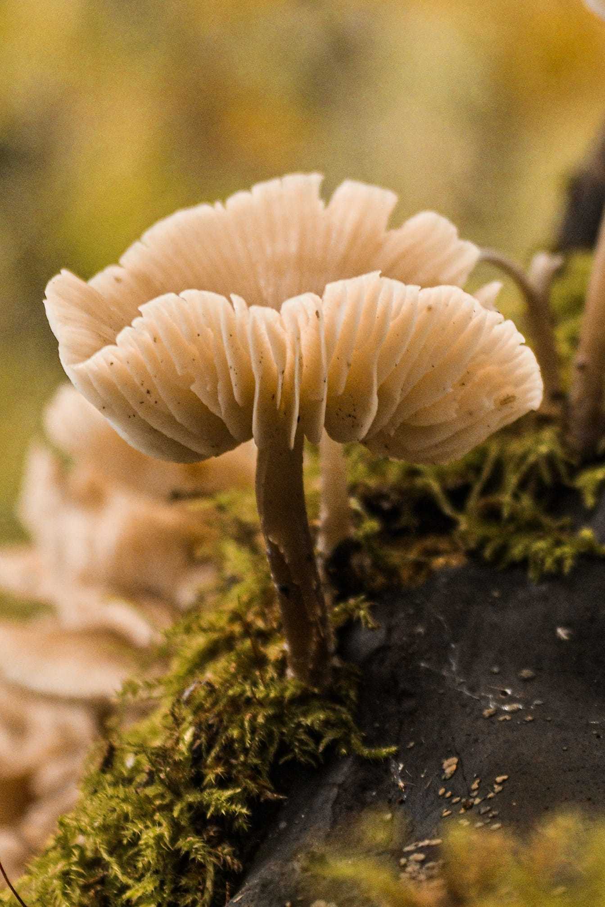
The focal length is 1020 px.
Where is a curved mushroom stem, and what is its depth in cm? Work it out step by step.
Position in the image: (294, 561)
Edges: (274, 444), (316, 685)
Apparent size = √((316 - 274)² + (685 - 444)²) = 245 px
Physical size ≈ 2.1 cm
Depth = focal length × physical size / apparent size = 1020 × 2.1 / 245 = 8.7 cm
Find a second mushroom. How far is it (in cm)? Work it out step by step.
Position in the image: (292, 353)
Edges: (49, 320), (539, 385)
Apparent size = √((539 - 49)² + (385 - 320)²) = 494 px
Physical size ≈ 4.0 cm
Depth = focal length × physical size / apparent size = 1020 × 4.0 / 494 = 8.3 cm
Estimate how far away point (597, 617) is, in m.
0.093
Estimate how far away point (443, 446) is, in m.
0.086
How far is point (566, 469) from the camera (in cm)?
11.1
